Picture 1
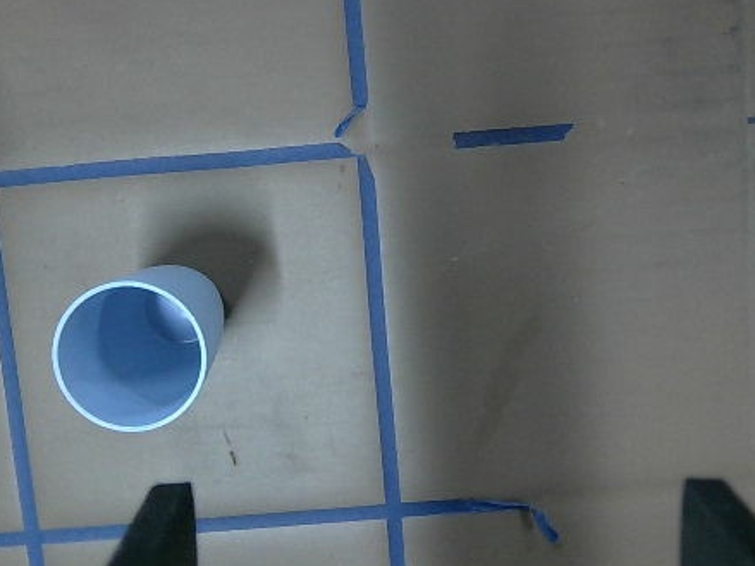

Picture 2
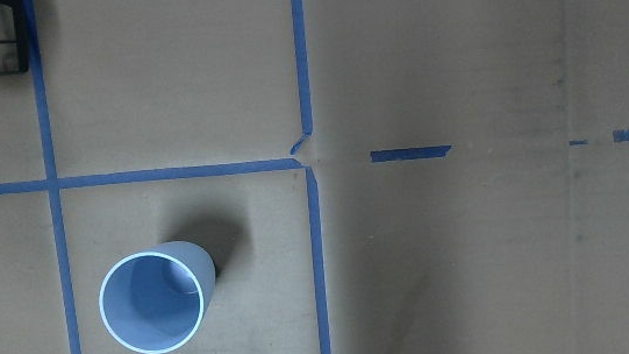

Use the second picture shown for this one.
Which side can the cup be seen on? left
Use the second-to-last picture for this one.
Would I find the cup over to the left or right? left
